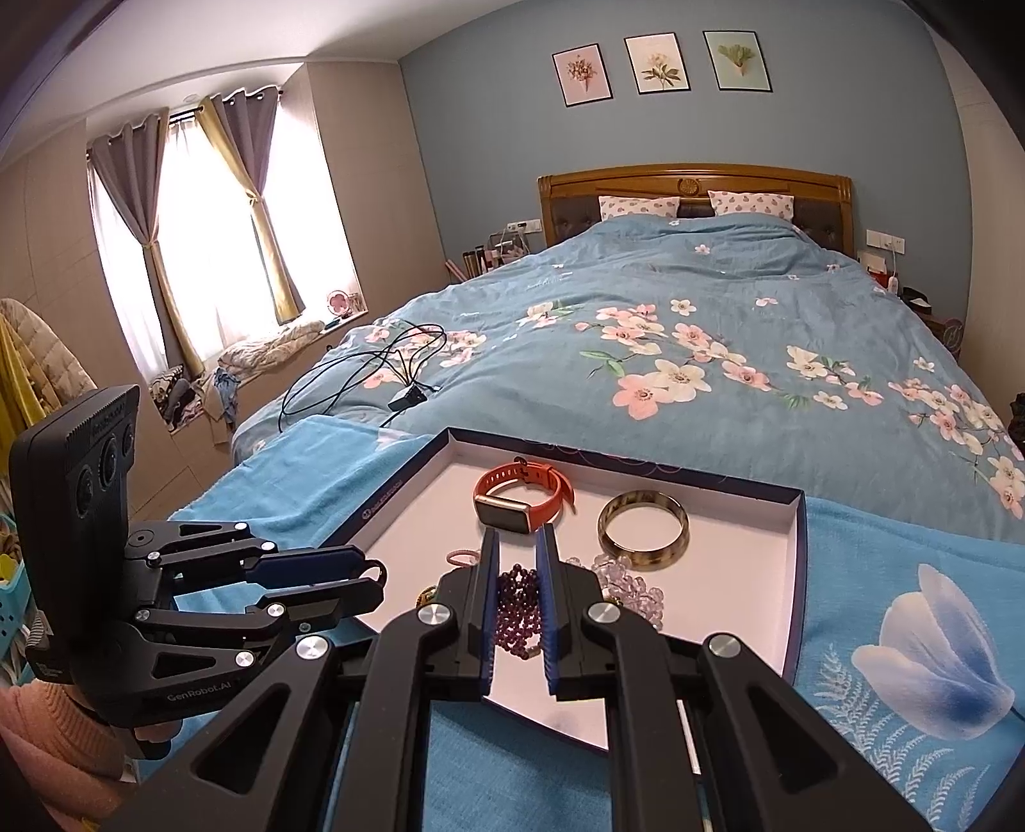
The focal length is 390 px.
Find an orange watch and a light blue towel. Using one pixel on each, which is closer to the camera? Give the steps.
Orange watch: pixel (500, 512), depth ≈ 26.7 cm
Light blue towel: pixel (500, 772), depth ≈ 14.1 cm
Comparison: 14.1 < 26.7
Closer to the camera: light blue towel
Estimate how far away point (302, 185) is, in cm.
184.1
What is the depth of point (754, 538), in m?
0.221
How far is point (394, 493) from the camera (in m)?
0.307
